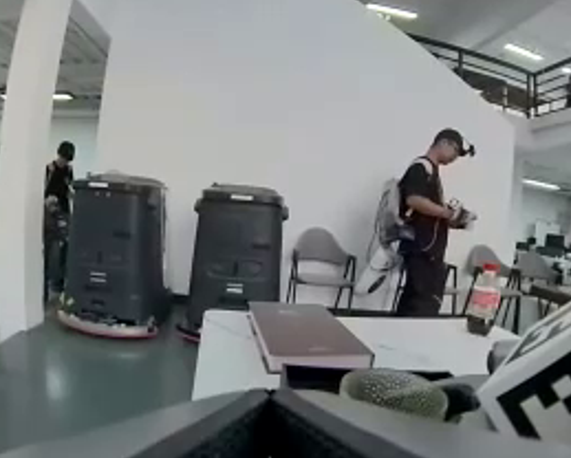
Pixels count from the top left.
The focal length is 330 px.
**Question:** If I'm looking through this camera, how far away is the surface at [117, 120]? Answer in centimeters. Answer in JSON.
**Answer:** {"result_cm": 251.9}

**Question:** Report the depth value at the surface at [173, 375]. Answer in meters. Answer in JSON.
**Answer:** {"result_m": 1.621}

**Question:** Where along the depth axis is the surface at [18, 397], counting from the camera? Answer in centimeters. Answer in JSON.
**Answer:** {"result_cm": 112.2}

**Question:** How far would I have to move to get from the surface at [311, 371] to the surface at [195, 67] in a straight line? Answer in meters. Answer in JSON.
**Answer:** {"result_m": 2.796}

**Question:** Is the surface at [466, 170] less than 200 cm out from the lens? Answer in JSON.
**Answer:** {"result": false}

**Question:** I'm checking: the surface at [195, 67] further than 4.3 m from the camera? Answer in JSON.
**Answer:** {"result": false}

